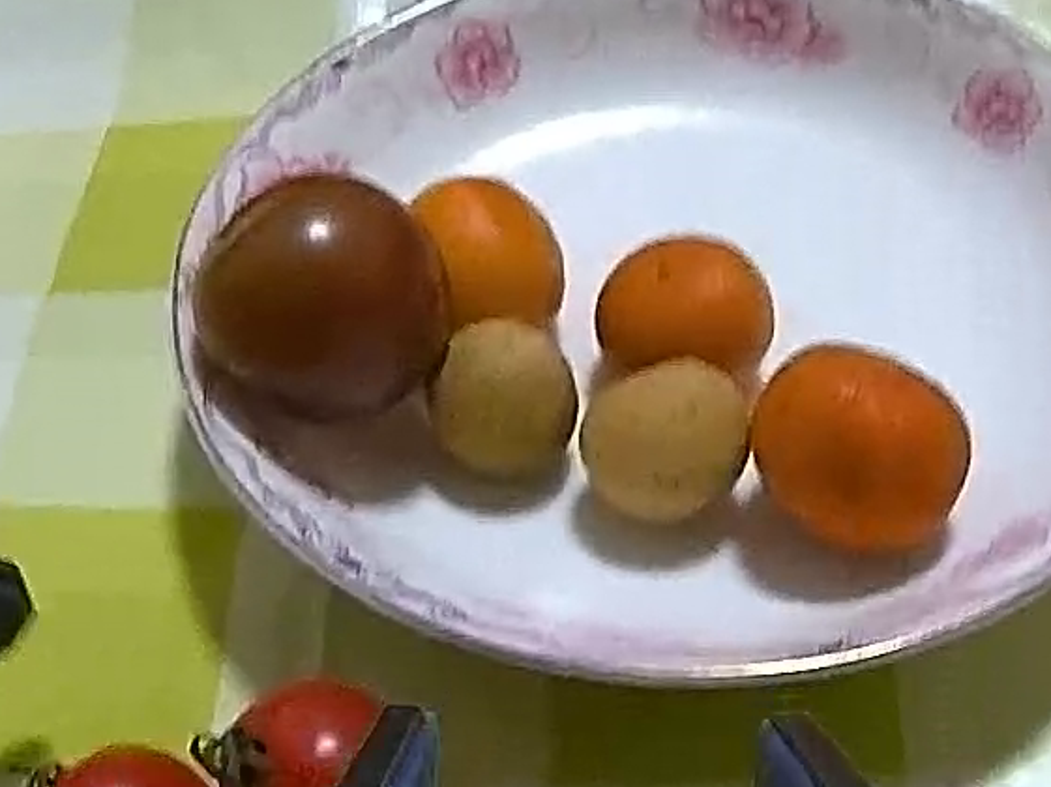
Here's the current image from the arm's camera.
Judging by the image, how wide do you think the orange at [858, 443] is?
[1] 6cm
[2] 3cm
=> [2] 3cm
What distance is the orange at [858, 443] from the camera at?
[1] 20cm
[2] 10cm
[3] 42cm
[4] 87cm
=> [1] 20cm
Range to the red cherry tomato at [296, 739]?
[1] 18cm
[2] 9cm
=> [1] 18cm
So how far is the red cherry tomato at [296, 739] from the white plate at [932, 190]?
[1] 17cm
[2] 35cm
[3] 72cm
=> [1] 17cm
